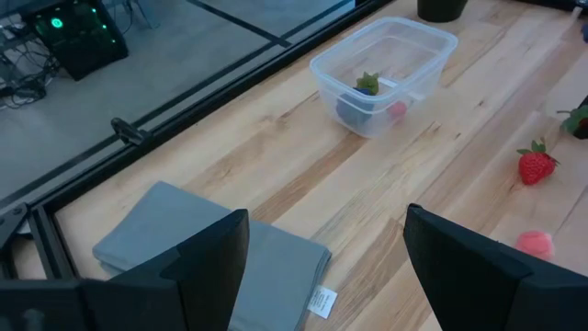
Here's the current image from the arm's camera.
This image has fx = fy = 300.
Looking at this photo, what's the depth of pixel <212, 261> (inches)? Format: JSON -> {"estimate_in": 2.9}
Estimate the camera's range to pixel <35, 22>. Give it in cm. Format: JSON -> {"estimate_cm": 197.2}
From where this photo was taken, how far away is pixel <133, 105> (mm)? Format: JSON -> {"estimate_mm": 2017}
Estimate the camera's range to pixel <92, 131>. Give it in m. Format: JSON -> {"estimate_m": 1.890}
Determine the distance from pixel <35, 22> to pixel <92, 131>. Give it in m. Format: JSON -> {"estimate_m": 0.865}
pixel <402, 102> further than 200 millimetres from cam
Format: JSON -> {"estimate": true}
